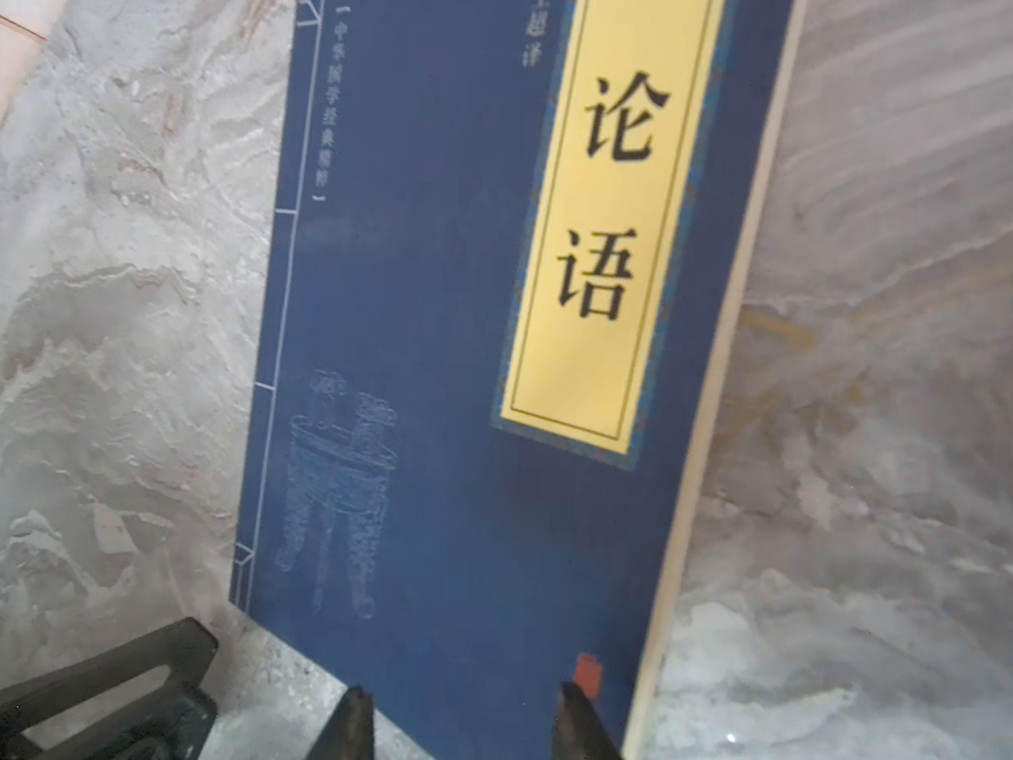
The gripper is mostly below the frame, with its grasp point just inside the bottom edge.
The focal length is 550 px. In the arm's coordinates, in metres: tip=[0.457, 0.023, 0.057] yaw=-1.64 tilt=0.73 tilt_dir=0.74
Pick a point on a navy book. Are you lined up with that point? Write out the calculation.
Navy book: at (538, 74)
Spot straight below the gripper: (555, 645)
Gap right in the image ≈ -0.003 m
Gap up in the image ≈ 0.120 m
Image right, in the arm's axes = (cos(yaw), sin(yaw)) = (cos(-1.64), sin(-1.64)) = (-0.069, -0.998)
Image up, in the arm's axes = (-sin(yaw), cos(yaw)) = (0.998, -0.069)
Move = gap right · image right + gap up · image up = -0.003 · (-0.069, -0.998) + 0.120 · (0.998, -0.069) = (0.120, -0.005) m
Target = tip + move = (0.457, 0.023) + (0.120, -0.005) = (0.577, 0.018) m
Distance to move = √(0.120² + (-0.005)²) = 0.120 m
Lined up (within 0.02 m)? 0.120 ≥ 0.02, so no
